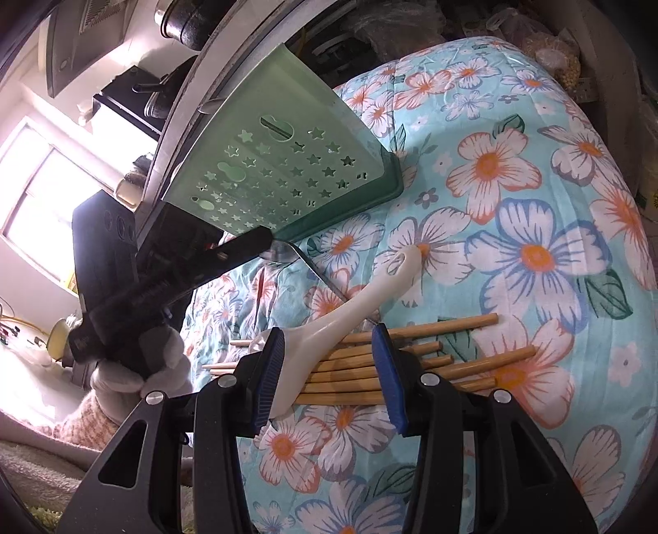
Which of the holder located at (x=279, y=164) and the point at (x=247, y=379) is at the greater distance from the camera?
The more distant is the holder located at (x=279, y=164).
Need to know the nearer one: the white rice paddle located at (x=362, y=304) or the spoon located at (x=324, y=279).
The white rice paddle, by the look of it.
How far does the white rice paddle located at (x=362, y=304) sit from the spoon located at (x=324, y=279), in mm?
Roughly 56 mm in a straight line.
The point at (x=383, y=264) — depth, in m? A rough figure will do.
Close to 0.16 m.
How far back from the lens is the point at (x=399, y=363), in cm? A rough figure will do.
9 cm from the camera.
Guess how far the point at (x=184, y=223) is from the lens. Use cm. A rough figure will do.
It's 135 cm away.
